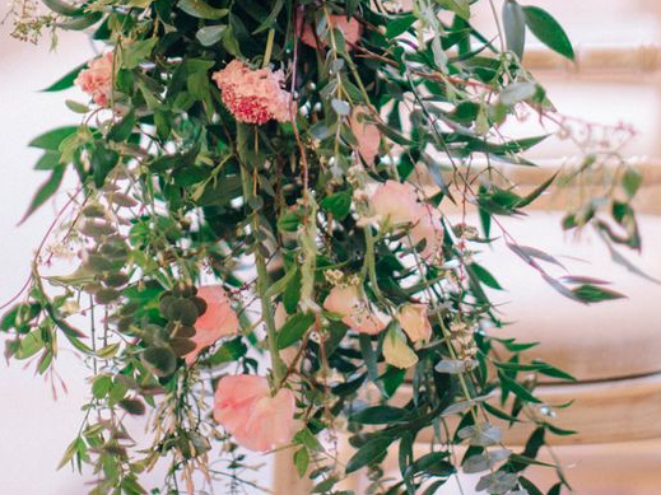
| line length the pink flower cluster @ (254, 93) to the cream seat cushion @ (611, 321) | 46 centimeters |
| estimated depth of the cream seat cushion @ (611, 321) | 140 centimeters |
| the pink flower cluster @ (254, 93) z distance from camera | 108 centimeters |
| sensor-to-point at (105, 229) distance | 113 centimeters |
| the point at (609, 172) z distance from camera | 136 centimeters |
